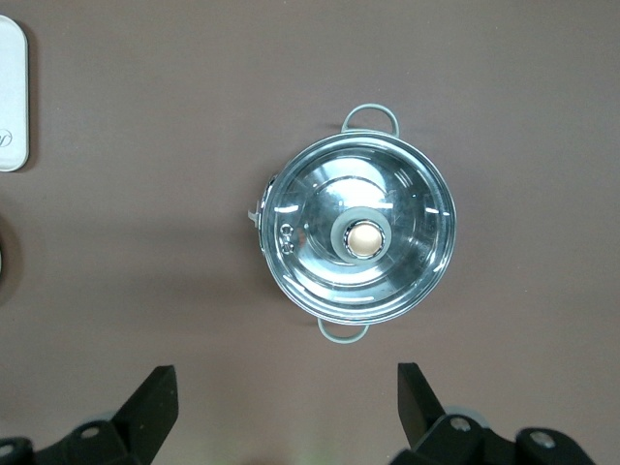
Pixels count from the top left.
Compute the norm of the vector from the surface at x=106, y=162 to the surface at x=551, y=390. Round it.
0.83 m
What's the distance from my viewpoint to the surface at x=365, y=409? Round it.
0.64 m
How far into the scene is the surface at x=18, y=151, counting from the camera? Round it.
0.56 m
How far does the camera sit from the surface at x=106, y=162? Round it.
0.57 m
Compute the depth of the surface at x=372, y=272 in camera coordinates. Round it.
0.54 m
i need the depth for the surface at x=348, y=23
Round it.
0.54 m
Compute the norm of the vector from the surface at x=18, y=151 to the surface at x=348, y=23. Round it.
0.53 m
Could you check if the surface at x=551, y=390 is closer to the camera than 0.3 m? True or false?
false
